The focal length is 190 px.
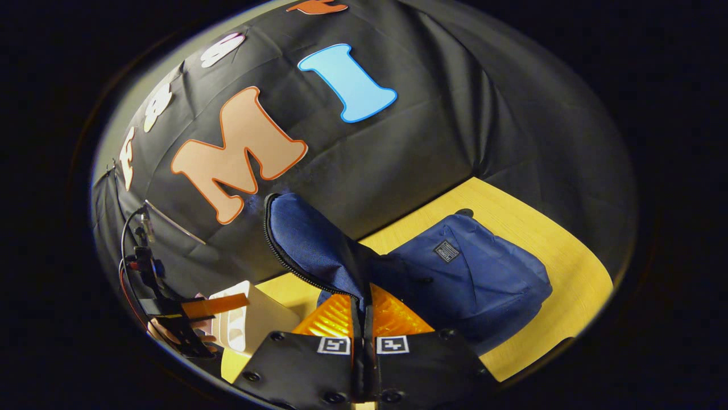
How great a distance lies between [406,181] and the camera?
19.23 inches

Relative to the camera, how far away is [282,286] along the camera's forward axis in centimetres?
58.0

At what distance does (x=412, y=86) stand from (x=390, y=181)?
0.992 ft

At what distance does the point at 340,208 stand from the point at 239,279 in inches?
22.71

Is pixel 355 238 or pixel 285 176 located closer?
pixel 285 176

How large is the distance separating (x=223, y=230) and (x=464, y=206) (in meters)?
0.736

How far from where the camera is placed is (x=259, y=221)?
0.478m

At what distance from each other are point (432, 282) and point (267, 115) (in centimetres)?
53.3

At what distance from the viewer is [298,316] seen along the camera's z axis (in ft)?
1.307

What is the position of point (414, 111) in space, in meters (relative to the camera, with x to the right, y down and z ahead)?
(0.129, -0.282, 0.390)

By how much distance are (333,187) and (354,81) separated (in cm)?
31.9

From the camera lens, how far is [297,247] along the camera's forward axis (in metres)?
0.120

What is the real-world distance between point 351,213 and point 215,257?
0.575 m

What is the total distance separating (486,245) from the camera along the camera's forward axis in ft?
0.899

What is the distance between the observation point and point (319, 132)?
0.390 meters

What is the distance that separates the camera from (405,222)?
52.5 cm

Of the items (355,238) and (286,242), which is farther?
(355,238)

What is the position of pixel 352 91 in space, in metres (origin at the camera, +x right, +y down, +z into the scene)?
(-0.029, -0.317, 0.348)

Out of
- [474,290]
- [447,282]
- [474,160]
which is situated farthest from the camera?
[474,160]

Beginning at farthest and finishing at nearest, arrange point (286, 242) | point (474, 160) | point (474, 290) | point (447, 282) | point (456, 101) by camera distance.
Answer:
point (474, 160) → point (456, 101) → point (447, 282) → point (474, 290) → point (286, 242)

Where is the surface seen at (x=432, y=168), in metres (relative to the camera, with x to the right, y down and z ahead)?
(0.193, -0.133, 0.478)

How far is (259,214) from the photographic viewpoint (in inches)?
18.39
